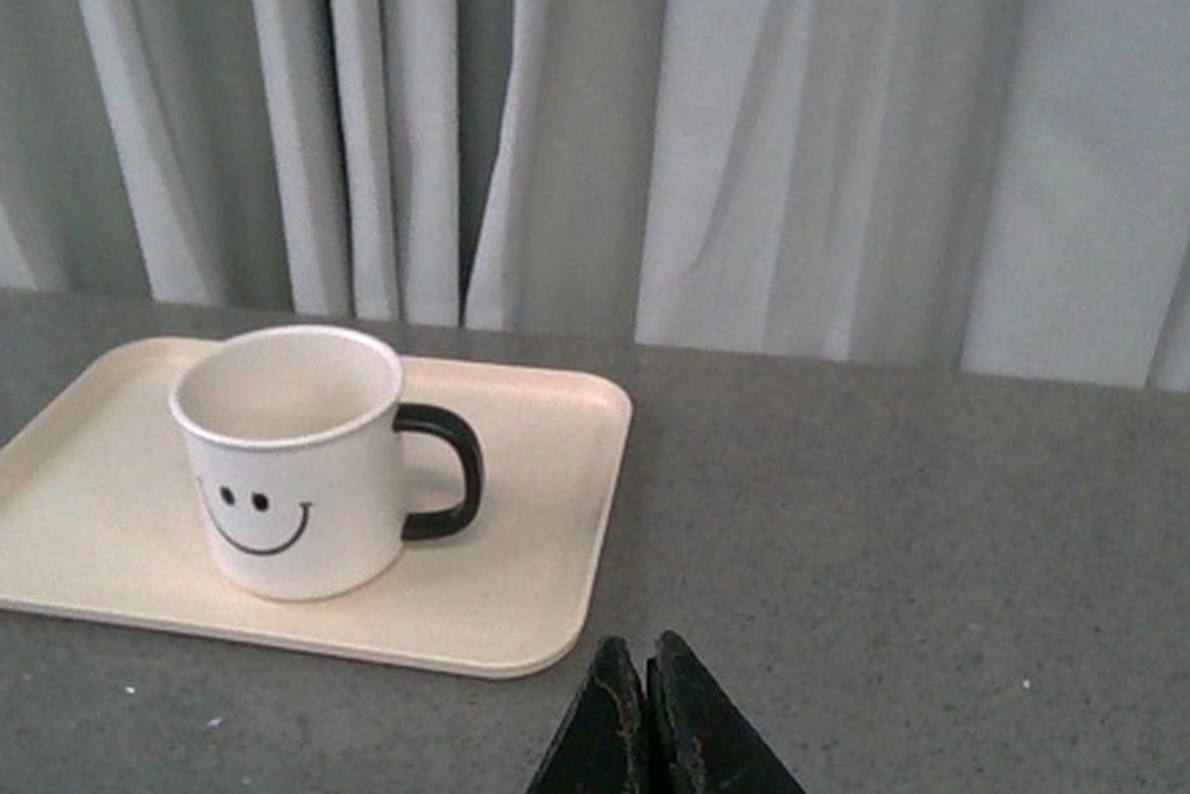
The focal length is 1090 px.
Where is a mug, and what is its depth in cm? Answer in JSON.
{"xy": [290, 413], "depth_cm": 48.5}
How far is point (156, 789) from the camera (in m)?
0.386
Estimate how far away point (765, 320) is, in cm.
63.4
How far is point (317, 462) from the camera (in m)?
0.417
